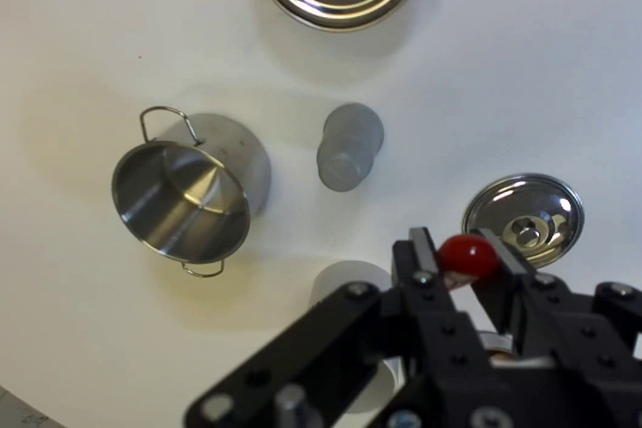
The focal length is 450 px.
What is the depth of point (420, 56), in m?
0.309
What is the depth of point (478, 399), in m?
0.077
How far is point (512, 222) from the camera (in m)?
0.365
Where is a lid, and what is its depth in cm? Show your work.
Pixel: (527, 207)
Edge pixels: (481, 191), (577, 238)
Span in the image = sqrt((577 - 481)**2 + (238 - 191)**2) = 107 px
Real span ~ 9.1 cm
Depth = focal length * real span / span in the image = 450 * 9.1 / 107 = 38.3 cm
